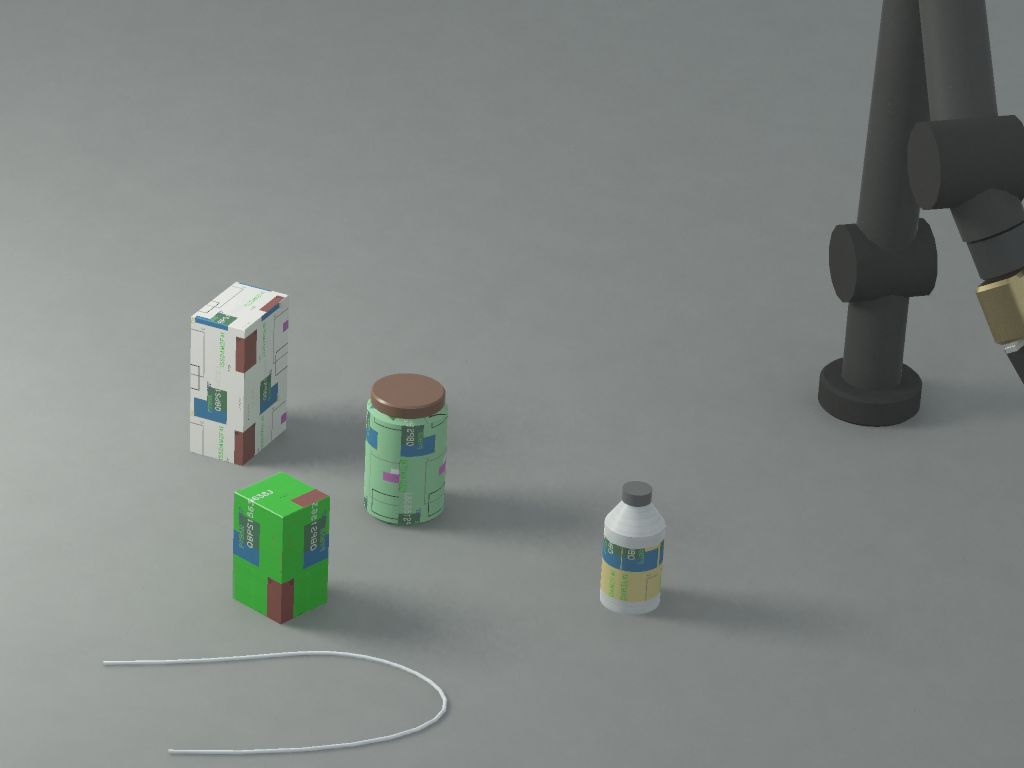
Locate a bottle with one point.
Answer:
(632, 553)

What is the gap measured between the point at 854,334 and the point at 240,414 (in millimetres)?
691

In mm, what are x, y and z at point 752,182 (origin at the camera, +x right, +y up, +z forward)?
(301, 252, 4900)

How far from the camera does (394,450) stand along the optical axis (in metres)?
4.041

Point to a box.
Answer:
(280,547)

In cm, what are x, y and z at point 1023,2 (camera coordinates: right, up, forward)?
(71.7, 53.5, 548.5)

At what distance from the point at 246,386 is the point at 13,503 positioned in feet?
0.902

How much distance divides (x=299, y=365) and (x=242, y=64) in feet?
2.841

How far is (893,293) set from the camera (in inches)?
168.45

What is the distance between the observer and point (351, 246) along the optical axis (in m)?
4.682

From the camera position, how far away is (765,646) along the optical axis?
3.906 meters

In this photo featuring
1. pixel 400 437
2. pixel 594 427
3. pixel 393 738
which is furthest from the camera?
pixel 594 427

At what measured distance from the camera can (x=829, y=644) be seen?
12.844 ft

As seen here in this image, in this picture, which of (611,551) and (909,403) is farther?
(909,403)

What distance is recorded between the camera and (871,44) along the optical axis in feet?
17.458

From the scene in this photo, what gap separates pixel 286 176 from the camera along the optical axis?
4.852 metres

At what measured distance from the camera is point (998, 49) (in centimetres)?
532.6

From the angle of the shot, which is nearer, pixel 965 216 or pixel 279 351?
pixel 965 216

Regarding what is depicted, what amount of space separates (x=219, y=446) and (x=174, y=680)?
44.9 centimetres
